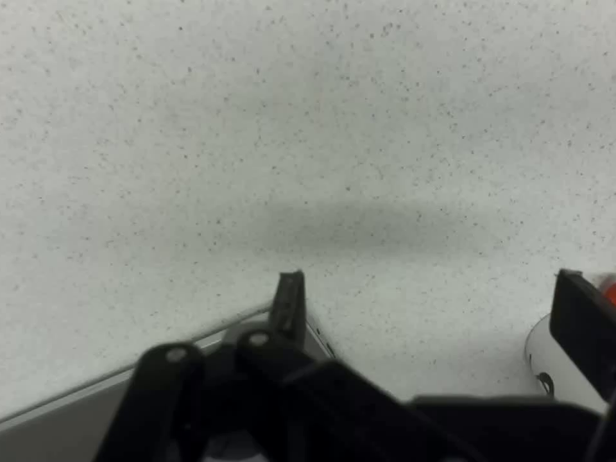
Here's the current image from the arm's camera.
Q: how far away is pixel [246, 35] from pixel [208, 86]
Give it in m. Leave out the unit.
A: 0.036
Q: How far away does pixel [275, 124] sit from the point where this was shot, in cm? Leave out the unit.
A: 28.4
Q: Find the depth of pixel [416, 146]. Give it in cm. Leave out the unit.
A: 28.7
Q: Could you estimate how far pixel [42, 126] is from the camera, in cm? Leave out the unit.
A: 29.0
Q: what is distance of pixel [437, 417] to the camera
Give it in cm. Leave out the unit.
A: 8.9
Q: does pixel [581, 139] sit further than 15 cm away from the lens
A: Yes.
